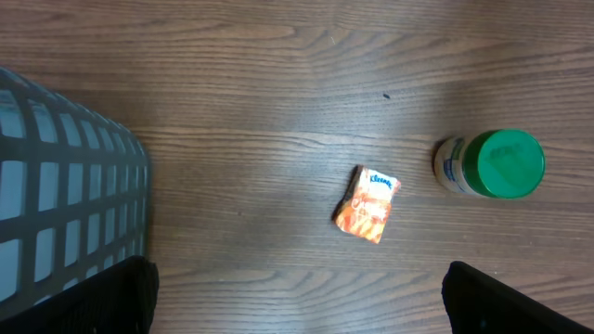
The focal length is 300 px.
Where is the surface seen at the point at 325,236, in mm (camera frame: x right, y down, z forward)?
(32, 80, 355)

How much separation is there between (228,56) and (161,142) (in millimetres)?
127

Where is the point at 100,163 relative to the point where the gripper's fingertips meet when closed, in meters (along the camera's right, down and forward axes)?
(-0.138, -0.037, 0.115)

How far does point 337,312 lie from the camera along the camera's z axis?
14.05 inches

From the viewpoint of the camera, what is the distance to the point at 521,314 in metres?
0.064

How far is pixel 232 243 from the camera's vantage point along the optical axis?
351mm

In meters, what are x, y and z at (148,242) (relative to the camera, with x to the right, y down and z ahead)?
(-0.172, 0.086, 0.346)

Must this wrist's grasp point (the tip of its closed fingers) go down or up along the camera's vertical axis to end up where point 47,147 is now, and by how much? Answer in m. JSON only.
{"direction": "up", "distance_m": 0.044}

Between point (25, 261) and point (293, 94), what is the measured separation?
276mm

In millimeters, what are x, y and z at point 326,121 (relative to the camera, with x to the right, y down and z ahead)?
(33, -55, 353)

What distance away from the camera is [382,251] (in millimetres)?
358

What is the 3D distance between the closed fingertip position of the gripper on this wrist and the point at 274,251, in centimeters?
26.7

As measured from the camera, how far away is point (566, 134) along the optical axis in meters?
0.366

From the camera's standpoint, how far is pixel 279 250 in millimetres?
353

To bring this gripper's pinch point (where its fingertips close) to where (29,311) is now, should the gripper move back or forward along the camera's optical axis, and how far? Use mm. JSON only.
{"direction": "back", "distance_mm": 34}

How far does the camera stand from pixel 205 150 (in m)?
0.348

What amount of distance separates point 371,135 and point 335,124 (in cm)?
4.5

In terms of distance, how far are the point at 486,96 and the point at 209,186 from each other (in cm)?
34.8

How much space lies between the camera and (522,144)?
0.276 metres

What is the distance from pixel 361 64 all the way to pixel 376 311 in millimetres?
294

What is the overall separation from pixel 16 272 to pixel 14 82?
95 mm

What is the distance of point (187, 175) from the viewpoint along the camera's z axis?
0.348 meters
